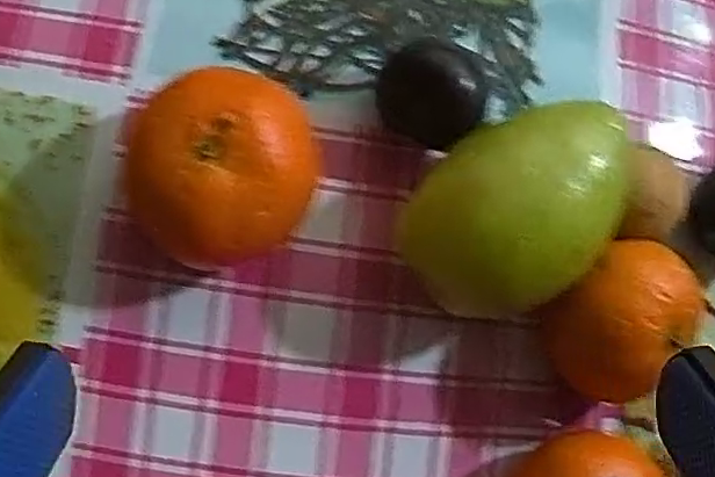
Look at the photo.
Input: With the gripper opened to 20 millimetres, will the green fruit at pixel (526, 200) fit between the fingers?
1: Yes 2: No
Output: 2
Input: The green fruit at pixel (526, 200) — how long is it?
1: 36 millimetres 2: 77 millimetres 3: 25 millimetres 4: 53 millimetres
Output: 4
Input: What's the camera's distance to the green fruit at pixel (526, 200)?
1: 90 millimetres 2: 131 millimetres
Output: 2
